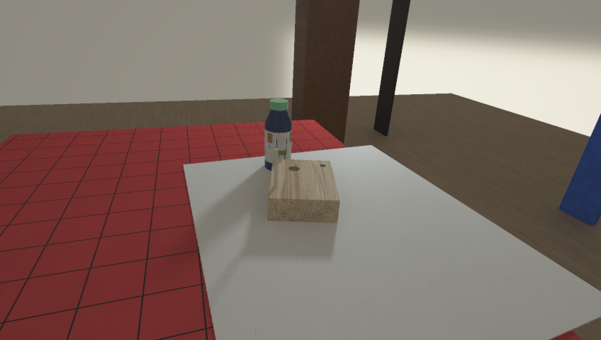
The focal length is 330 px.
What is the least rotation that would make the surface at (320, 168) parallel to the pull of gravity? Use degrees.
approximately 86 deg
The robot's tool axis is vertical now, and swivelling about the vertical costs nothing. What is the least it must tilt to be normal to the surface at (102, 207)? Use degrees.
approximately 0 deg
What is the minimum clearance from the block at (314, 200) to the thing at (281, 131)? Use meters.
approximately 0.023m
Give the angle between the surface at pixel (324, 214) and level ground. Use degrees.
approximately 90 deg
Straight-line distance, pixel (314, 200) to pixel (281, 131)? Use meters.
approximately 0.166m
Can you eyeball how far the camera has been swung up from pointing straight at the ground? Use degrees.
approximately 65 deg
